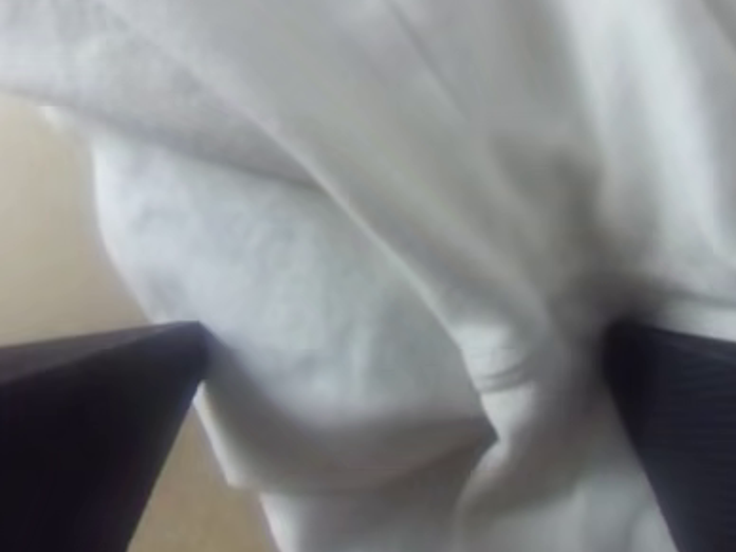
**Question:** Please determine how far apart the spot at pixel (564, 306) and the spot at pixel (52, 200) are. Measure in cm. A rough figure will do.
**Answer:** 11 cm.

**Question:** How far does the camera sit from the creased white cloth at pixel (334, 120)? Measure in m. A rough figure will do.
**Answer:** 0.09 m.

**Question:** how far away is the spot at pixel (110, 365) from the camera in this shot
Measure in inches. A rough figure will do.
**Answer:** 3 in.

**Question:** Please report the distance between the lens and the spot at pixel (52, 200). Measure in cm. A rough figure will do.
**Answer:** 14 cm.

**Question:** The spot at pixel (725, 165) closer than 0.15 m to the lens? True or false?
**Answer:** True.

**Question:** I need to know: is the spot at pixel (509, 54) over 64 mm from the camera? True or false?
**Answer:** True.

